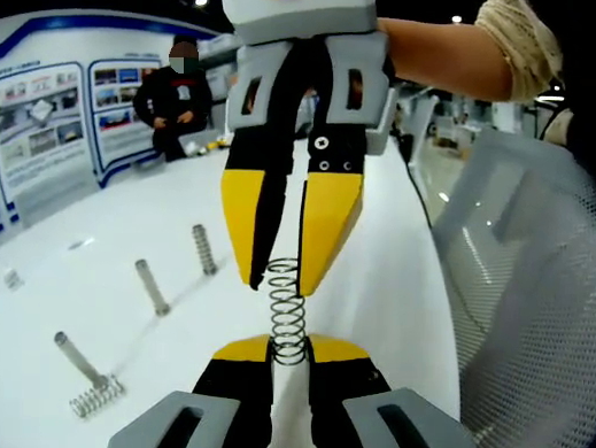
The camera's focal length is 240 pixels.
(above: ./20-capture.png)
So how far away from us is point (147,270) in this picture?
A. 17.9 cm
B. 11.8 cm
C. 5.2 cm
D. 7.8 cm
A. 17.9 cm
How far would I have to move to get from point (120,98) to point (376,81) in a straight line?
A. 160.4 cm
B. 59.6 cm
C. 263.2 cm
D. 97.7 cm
C. 263.2 cm
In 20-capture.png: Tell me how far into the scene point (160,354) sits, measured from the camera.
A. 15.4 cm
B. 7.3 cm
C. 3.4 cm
A. 15.4 cm
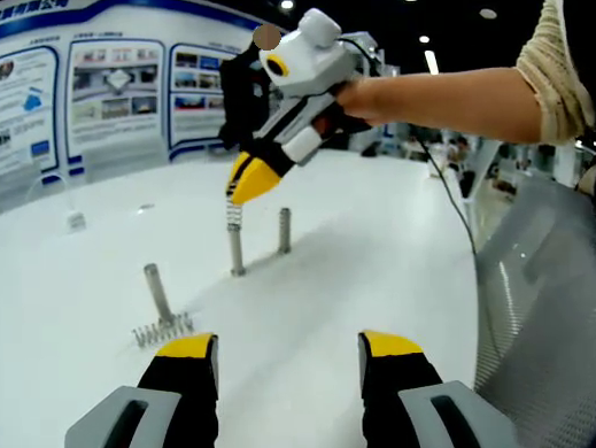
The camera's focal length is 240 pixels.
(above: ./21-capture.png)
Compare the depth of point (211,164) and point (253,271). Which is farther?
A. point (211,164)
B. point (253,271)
A. point (211,164)
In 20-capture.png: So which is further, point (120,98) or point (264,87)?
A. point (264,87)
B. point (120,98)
B. point (120,98)
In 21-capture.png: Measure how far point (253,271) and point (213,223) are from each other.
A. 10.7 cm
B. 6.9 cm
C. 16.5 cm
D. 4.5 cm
C. 16.5 cm
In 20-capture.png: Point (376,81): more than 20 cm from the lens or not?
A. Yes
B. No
B. No
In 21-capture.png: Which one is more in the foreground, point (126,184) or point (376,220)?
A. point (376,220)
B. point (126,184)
A. point (376,220)
